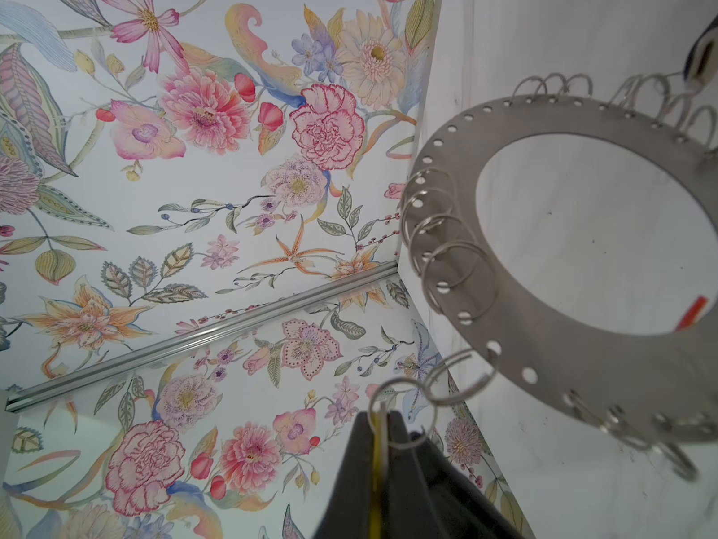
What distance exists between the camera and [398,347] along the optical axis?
0.81 m

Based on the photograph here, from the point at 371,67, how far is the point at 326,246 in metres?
0.40

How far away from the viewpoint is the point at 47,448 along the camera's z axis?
70.8cm

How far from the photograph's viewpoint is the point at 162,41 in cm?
37.5

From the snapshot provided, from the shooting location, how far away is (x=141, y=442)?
0.71m

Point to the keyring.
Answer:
(608, 368)

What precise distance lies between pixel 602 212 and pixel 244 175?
0.53 metres

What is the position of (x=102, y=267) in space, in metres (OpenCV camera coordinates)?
(-0.472, -0.005, 0.584)

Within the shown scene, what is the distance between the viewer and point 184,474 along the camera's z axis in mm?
678

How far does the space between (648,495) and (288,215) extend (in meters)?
0.65

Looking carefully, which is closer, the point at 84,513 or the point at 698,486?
the point at 698,486

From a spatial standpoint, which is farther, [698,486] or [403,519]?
[698,486]

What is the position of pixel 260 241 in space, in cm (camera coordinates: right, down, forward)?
(-21.6, -5.9, 67.8)

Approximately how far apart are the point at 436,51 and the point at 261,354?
73.5 cm

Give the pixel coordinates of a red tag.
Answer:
(693, 313)

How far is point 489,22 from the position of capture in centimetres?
31.9

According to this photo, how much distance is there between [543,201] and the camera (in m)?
0.32

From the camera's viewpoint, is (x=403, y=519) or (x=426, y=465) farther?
(x=426, y=465)

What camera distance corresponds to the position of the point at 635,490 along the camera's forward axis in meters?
0.32
